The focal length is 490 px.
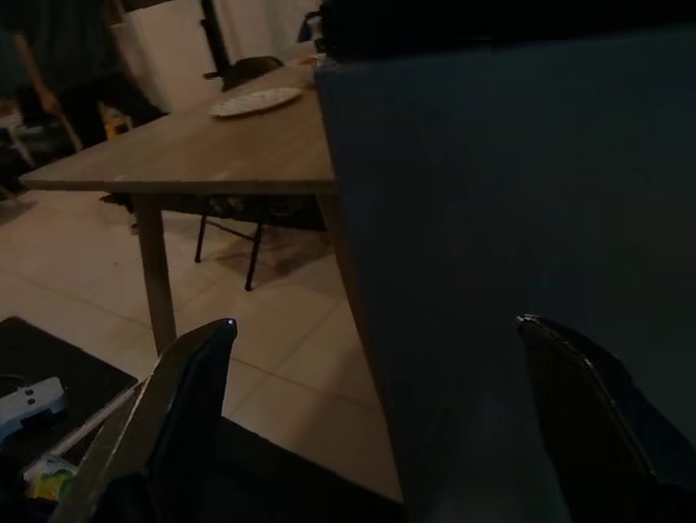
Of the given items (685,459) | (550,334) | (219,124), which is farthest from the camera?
(219,124)

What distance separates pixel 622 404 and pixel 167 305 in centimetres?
92.6

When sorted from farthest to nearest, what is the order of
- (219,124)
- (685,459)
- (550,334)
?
1. (219,124)
2. (550,334)
3. (685,459)

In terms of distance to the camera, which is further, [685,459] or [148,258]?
[148,258]

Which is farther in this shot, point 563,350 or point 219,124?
point 219,124

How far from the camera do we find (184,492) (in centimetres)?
7.8

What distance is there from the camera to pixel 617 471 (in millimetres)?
74

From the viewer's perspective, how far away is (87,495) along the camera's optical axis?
0.064 metres

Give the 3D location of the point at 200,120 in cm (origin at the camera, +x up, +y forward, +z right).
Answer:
(26.9, 92.4, -28.2)

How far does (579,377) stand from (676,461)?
0.019 meters

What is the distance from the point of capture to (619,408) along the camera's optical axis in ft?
0.251

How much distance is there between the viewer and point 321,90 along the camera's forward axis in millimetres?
309

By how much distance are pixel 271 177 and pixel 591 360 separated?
1.559 ft

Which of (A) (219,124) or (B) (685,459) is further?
(A) (219,124)

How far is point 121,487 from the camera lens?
6.6 cm

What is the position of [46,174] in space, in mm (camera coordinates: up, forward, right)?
(144, 798, -500)

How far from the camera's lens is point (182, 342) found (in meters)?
0.093

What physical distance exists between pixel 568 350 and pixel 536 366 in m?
0.013

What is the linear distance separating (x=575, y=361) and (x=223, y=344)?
0.066m

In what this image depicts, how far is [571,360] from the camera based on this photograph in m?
0.089

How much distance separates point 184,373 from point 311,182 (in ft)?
1.397

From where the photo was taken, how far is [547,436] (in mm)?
98

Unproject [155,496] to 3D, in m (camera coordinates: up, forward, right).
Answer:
(-0.033, 0.069, -0.027)
